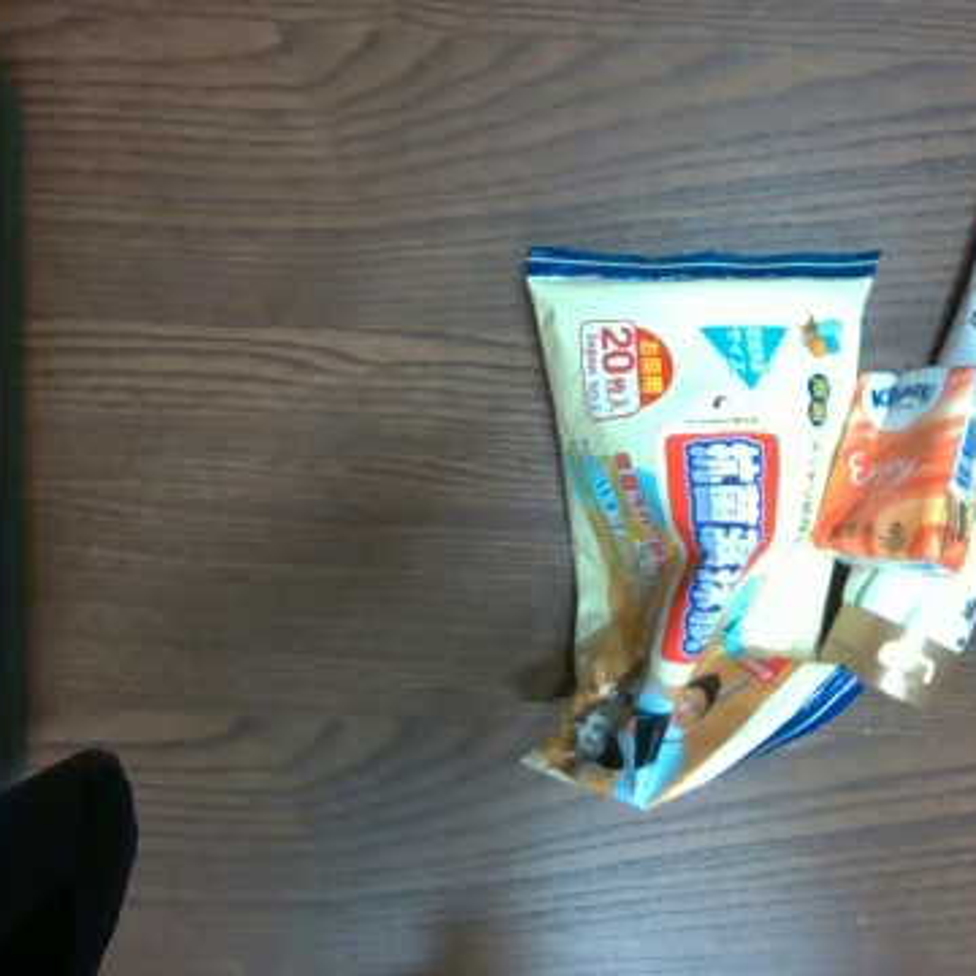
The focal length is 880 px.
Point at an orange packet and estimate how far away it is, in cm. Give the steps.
Position in the image: (896, 513)
Edge pixels: (883, 565), (936, 366)
Span in pixels = √((936 - 883)² + (565 - 366)²) = 206 px
Physical span ≈ 8.2 cm
Distance from the camera = focal length × physical span / span in pixels = 880 × 8.2 / 206 = 35.0 cm
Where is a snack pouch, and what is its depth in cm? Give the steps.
Position in the image: (698, 340)
Edge pixels: (697, 785), (703, 254)
Span in pixels = √((703 - 697)² + (785 - 254)²) = 531 px
Physical span ≈ 20.0 cm
Distance from the camera = focal length × physical span / span in pixels = 880 × 20.0 / 531 = 33.1 cm
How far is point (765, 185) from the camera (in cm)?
36.0
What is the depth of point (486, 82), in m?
0.355
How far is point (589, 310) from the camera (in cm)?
33.2
